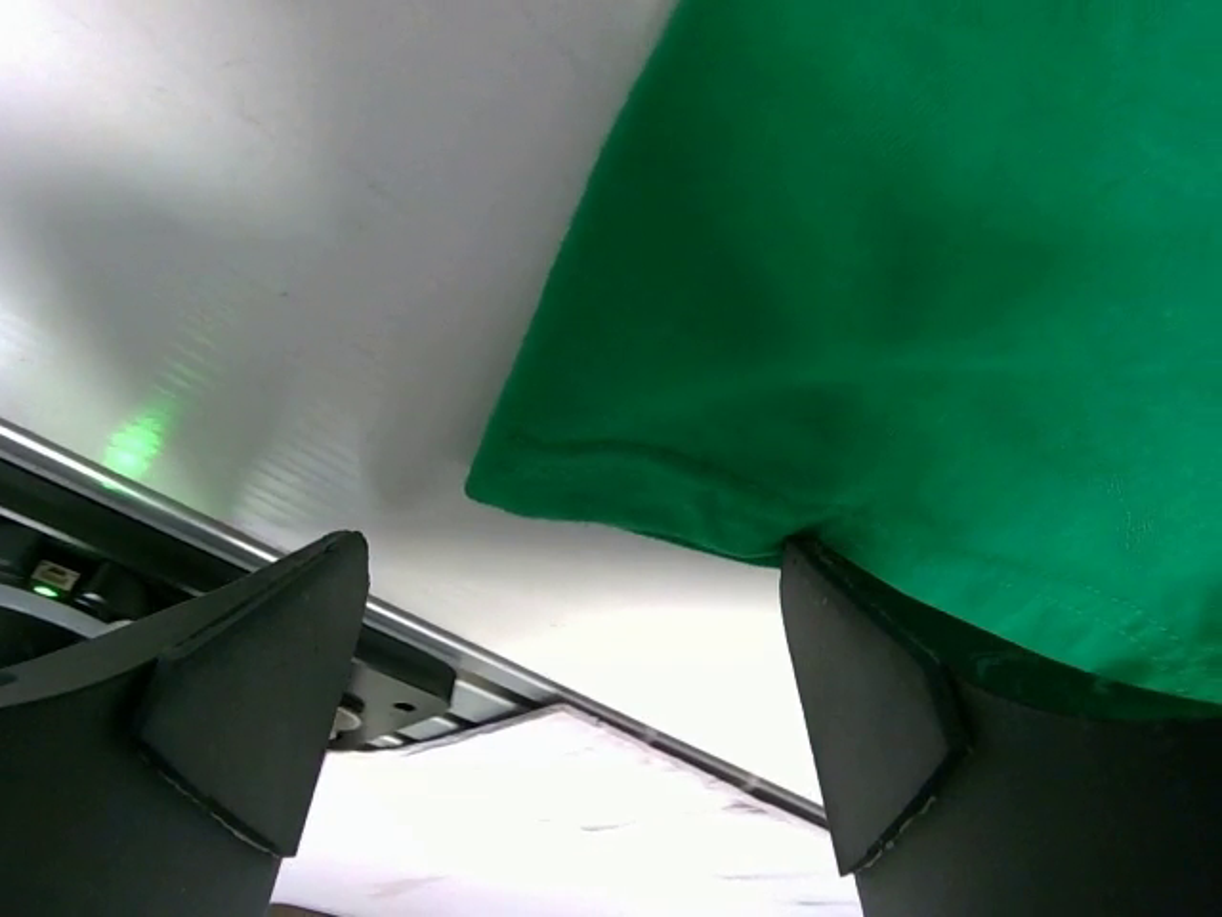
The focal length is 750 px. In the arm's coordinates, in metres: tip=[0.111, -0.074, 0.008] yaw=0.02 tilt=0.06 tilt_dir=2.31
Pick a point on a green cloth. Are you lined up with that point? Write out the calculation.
Green cloth: at (884, 295)
Where the gripper would land: (570, 536)
Gap right in the image ≈ 0.044 m
Gap up in the image ≈ 0.063 m
Image right, in the arm's axes = (cos(yaw), sin(yaw)) = (cos(0.02), sin(0.02)) = (1.000, 0.020)
Image up, in the arm's axes = (-sin(yaw), cos(yaw)) = (-0.020, 1.000)
Move = gap right * image right + gap up * image up = 0.044 * (1.000, 0.020) + 0.063 * (-0.020, 1.000) = (0.043, 0.064) m
Goal = tip + move = (0.111, -0.074) + (0.043, 0.064) = (0.154, -0.010) m
Distance to move = sqrt(0.043^2 + 0.064^2) = 0.077 m
Lined up (within 0.02 m)? 0.077 >= 0.02, so no
